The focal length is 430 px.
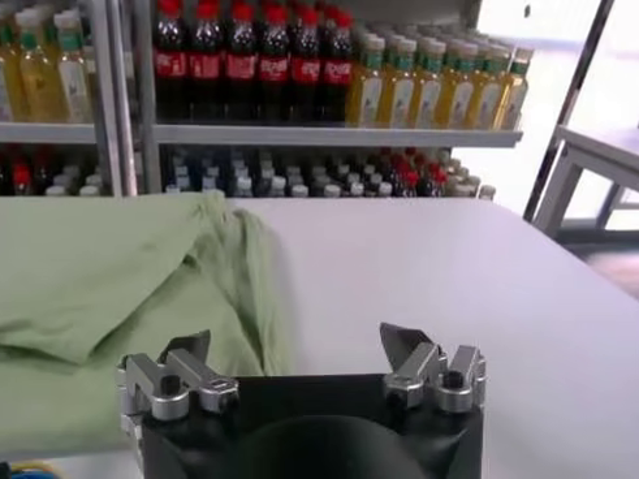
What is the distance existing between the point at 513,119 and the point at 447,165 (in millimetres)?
234

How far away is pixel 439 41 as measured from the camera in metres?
1.026

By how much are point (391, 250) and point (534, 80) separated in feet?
4.941

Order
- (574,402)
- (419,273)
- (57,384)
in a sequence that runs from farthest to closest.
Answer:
(419,273) > (574,402) > (57,384)

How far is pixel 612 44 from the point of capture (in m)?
1.690

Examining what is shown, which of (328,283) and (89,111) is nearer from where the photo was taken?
(328,283)

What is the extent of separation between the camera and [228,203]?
442 mm

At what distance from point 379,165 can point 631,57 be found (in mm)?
1255

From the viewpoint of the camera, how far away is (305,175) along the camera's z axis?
1177 millimetres

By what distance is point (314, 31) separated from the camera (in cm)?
89.6

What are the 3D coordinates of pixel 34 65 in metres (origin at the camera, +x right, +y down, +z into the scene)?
(-0.553, -0.337, 0.796)

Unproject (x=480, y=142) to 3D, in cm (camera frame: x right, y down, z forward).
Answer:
(39.3, -23.7, 108.9)

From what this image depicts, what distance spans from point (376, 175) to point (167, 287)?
2.983 feet

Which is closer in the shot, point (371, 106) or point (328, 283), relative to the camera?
point (328, 283)

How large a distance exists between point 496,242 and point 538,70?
1427mm

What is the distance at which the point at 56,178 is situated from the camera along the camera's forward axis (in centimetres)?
95.5

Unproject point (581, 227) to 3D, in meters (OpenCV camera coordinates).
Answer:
(1.291, -0.060, 2.228)

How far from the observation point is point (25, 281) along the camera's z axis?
0.956 feet

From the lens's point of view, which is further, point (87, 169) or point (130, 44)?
point (87, 169)

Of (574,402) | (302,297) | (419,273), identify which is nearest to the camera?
(574,402)

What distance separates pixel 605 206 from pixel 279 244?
2.322m

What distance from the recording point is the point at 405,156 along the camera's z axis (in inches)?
49.56

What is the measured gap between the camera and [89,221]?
0.373 m
